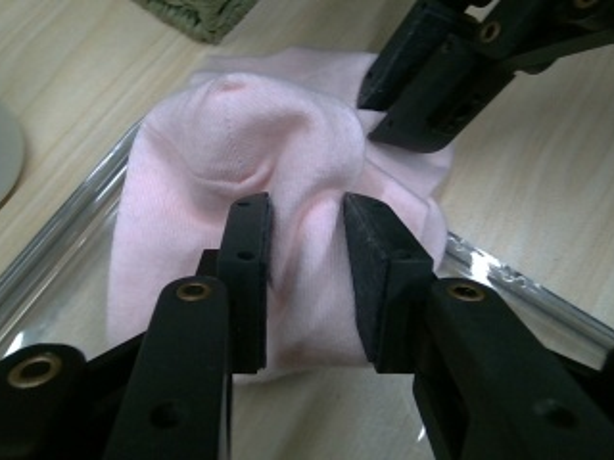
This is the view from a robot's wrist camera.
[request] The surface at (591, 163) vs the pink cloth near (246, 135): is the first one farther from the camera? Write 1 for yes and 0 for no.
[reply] 1
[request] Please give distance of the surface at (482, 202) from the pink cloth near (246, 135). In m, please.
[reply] Around 0.096 m
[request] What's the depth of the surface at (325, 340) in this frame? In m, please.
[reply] Around 0.093 m
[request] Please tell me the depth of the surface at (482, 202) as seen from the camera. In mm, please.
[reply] Around 154 mm
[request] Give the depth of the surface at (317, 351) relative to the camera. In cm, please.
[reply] Around 9.4 cm
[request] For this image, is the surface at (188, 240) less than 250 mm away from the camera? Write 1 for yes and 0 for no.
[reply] 1
